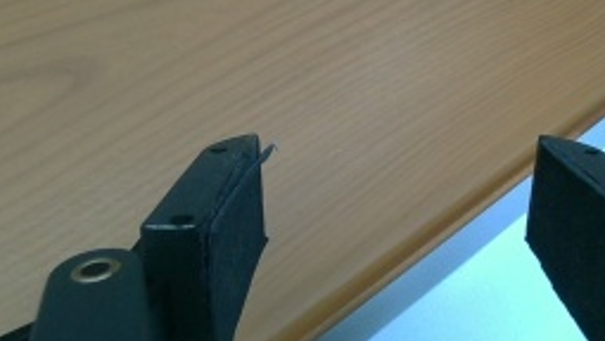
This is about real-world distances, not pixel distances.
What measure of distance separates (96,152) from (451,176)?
0.119 m

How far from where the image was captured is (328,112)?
7.32 inches

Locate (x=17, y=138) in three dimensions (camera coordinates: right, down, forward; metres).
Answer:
(-0.092, -0.011, 0.175)

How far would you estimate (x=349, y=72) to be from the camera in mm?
195

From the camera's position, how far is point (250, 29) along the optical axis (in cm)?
20.2

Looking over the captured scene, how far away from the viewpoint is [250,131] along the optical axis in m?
0.181

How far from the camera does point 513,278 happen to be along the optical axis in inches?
6.40

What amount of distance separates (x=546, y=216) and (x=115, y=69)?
0.509 ft

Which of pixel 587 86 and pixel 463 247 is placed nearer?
pixel 463 247

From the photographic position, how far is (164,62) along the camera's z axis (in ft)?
0.632

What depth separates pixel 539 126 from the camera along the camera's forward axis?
18.7 centimetres

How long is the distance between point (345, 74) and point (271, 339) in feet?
0.325

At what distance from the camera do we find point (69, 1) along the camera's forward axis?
20.4 centimetres

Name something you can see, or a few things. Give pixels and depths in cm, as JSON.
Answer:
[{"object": "brown wooden tray", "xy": [141, 20], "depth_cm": 20.2}]

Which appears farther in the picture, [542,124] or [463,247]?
[542,124]

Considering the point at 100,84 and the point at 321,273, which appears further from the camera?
the point at 100,84

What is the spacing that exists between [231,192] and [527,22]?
18.2 cm

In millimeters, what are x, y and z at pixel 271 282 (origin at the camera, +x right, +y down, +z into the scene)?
(-9, 33, 157)
